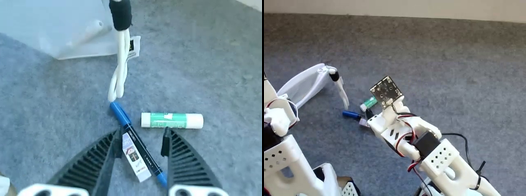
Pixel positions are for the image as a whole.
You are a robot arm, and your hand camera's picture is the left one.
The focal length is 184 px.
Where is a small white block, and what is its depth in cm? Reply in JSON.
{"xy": [134, 158], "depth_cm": 22.3}
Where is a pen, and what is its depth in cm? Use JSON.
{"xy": [137, 143], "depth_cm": 23.8}
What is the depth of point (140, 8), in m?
0.379
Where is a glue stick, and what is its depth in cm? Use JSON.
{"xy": [171, 120], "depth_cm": 24.3}
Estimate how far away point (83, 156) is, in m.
0.096
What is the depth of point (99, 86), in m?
0.291
